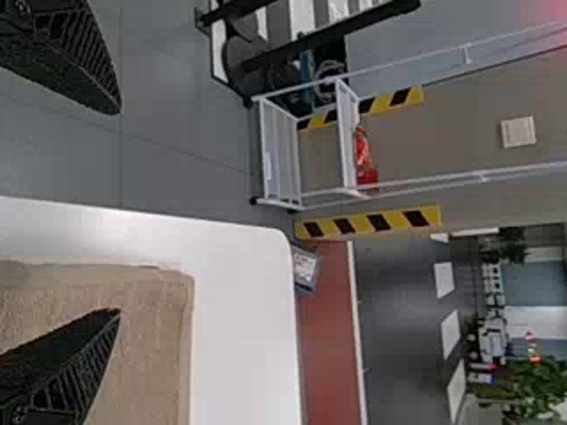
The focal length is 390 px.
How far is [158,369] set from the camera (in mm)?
303

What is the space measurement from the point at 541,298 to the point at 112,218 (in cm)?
1400.2

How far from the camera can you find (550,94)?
167.5 cm

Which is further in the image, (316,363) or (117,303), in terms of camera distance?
(316,363)

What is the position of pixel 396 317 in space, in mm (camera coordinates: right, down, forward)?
(1134, 1066, 3906)

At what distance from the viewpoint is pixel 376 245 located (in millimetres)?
3652

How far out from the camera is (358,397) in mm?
2784

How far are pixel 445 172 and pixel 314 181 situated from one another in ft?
2.259

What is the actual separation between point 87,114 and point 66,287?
109.2 cm

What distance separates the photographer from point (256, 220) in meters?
1.917

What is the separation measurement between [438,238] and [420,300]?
2.106 metres

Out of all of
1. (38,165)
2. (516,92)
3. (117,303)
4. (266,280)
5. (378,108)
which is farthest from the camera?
(378,108)

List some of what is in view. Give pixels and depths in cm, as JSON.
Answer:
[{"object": "towel", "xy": [155, 353], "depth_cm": 30.3}]

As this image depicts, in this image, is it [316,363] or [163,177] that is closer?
[163,177]

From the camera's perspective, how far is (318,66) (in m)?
2.365

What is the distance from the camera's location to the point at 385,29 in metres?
2.112

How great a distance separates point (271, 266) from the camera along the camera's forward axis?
0.486m

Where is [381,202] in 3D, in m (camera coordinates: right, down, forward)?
(0.505, -0.050, 1.992)
